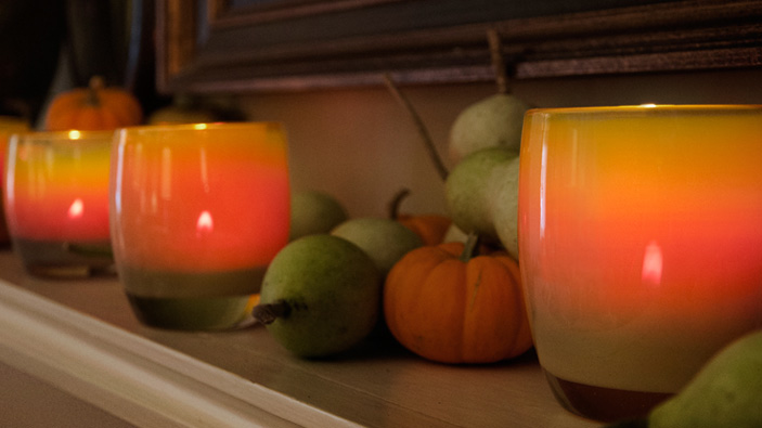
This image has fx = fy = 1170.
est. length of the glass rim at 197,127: 8cm
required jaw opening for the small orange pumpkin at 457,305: 6cm
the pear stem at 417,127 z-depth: 66cm
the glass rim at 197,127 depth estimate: 56cm
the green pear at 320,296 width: 5cm
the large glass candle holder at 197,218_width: 9cm
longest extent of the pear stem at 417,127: 7cm
